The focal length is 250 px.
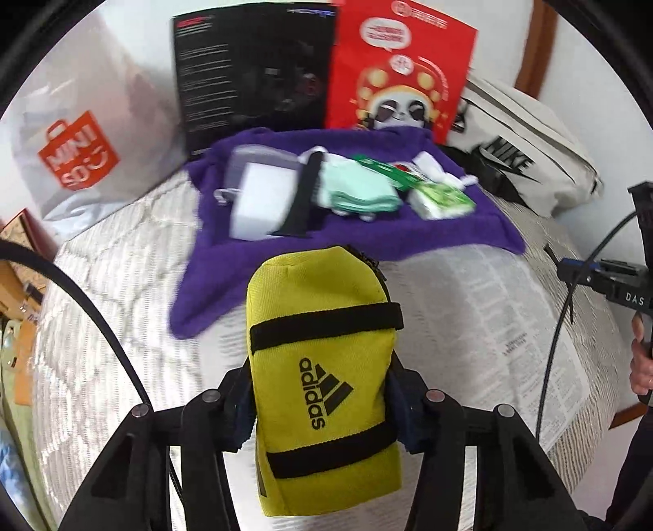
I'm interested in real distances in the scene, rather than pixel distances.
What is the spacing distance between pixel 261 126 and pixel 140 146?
169mm

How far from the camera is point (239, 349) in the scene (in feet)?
0.555

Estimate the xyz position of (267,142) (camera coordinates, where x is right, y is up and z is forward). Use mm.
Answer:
(-73, 185, 288)

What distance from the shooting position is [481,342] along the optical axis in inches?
7.31

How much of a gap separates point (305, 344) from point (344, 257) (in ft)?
0.134

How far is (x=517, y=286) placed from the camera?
226 millimetres

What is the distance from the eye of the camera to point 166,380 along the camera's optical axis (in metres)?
0.150

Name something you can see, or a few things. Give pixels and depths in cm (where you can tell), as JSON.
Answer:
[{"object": "newspaper", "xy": [511, 327], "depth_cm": 19.5}, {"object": "purple cloth tray", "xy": [368, 246], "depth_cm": 20.6}, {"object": "white box", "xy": [260, 200], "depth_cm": 19.7}, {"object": "white Miniso bag", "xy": [78, 143]}, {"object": "mint cloth", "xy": [360, 192], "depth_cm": 22.0}]

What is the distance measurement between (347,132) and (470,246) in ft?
0.748

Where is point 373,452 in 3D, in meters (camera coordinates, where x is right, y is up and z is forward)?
(0.019, -0.063, 0.077)

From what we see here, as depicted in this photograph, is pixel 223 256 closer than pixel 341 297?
No

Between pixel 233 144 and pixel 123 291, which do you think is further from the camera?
pixel 233 144

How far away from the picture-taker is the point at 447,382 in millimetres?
165

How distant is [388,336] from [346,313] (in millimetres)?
20

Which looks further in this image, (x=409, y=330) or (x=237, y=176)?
(x=237, y=176)

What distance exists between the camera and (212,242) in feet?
0.574

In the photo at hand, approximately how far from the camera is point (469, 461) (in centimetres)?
12.8

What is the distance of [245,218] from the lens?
0.187 meters
